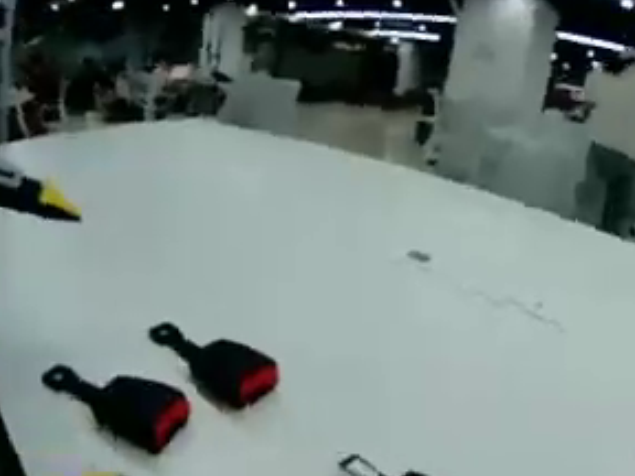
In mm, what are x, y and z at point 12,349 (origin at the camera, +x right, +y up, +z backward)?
(-403, -129, -501)

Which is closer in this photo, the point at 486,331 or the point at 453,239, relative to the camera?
the point at 486,331

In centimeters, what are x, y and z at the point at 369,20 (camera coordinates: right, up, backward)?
(60.8, 292.3, -574.9)

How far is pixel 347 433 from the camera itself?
1.271 feet

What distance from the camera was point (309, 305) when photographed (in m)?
0.661

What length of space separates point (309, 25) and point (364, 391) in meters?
6.302

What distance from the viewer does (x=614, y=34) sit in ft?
15.809

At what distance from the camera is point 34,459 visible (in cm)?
32.4

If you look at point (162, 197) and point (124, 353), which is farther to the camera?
point (162, 197)

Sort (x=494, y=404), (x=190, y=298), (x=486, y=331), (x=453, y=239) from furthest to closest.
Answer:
(x=453, y=239), (x=190, y=298), (x=486, y=331), (x=494, y=404)

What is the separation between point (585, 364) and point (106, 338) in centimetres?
60.6

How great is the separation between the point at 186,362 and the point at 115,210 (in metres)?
0.812

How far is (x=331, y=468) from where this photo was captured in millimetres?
343

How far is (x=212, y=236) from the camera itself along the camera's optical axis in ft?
3.211

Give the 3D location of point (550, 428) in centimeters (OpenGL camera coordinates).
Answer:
(22.1, -18.1, -38.0)

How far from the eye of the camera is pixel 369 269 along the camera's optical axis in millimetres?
815

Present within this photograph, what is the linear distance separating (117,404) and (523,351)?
47.0cm

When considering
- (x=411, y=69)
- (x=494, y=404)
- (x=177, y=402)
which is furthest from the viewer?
(x=411, y=69)

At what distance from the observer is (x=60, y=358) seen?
0.490 m

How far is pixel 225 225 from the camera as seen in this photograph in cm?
106.7

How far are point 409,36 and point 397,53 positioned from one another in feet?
0.957

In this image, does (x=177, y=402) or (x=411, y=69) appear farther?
(x=411, y=69)

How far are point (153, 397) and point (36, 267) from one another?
583 mm
